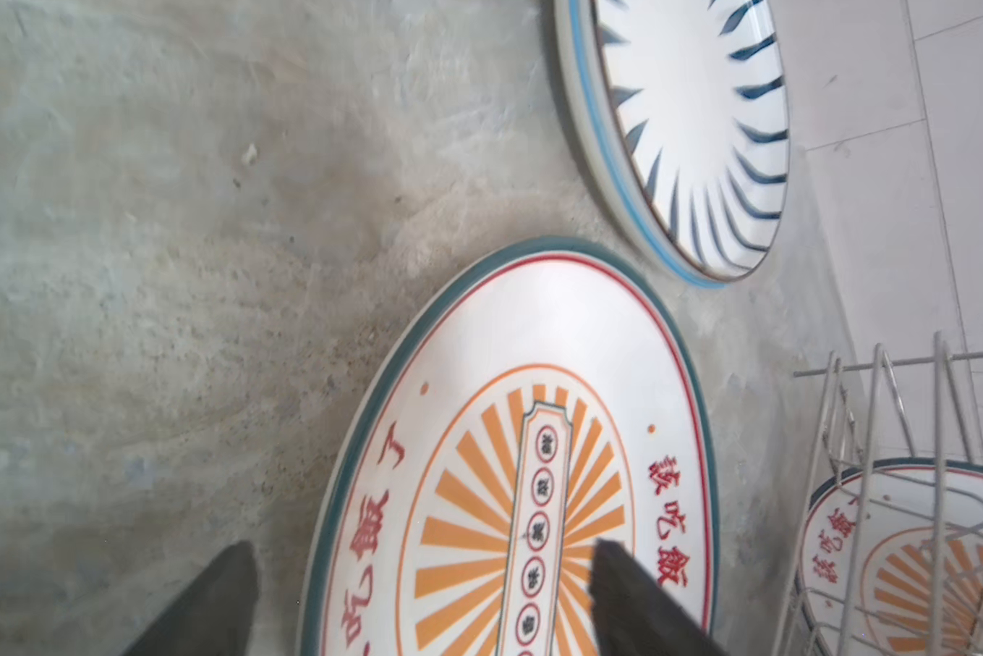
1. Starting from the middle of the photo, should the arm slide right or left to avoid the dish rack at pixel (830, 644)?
left
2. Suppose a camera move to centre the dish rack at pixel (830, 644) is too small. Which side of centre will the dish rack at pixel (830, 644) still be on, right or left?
right
